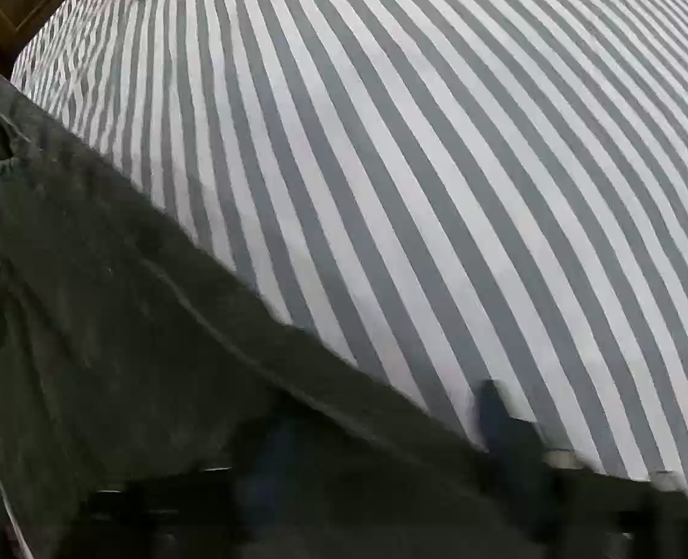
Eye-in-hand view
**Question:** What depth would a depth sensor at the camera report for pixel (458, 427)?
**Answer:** around 12.8 cm

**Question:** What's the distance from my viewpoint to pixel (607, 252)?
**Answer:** around 12.5 cm

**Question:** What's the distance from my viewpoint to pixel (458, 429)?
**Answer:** around 12.8 cm

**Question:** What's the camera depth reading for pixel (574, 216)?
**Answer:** around 13.2 cm

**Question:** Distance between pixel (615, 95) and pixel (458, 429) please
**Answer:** around 18.1 cm

